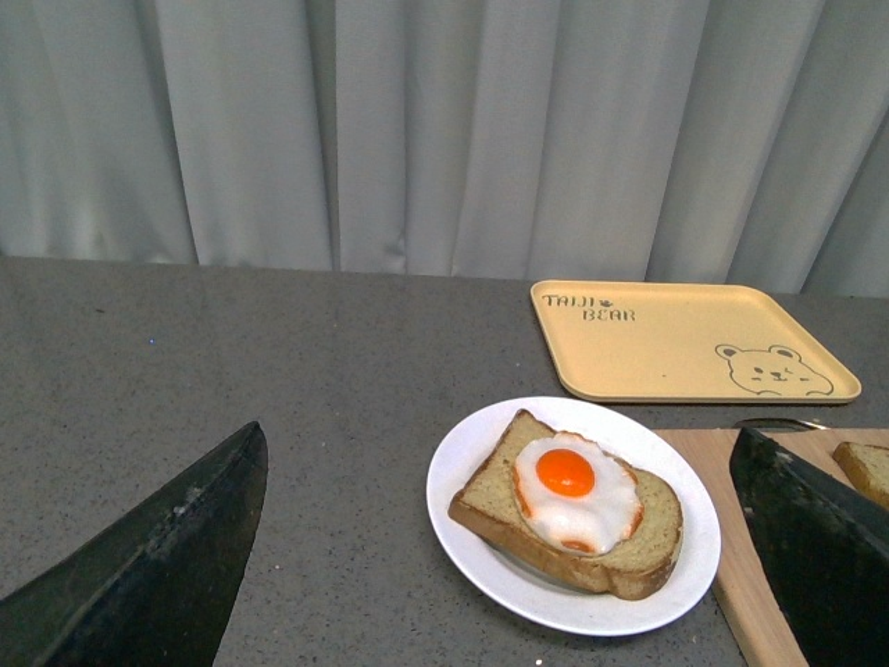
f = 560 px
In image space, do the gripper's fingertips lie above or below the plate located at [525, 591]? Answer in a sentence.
The gripper's fingertips appear above the plate located at [525, 591] in the image.

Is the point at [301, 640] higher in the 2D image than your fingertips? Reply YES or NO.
NO.

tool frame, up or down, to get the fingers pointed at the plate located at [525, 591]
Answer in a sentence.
In the tool frame, pointing straight at the plate located at [525, 591] requires the gripper to move down.

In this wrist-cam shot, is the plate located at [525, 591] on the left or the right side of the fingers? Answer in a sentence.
Aligning the TCP with the plate located at [525, 591] requires a shift to the right.

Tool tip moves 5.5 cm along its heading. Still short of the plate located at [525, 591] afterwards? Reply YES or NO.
YES

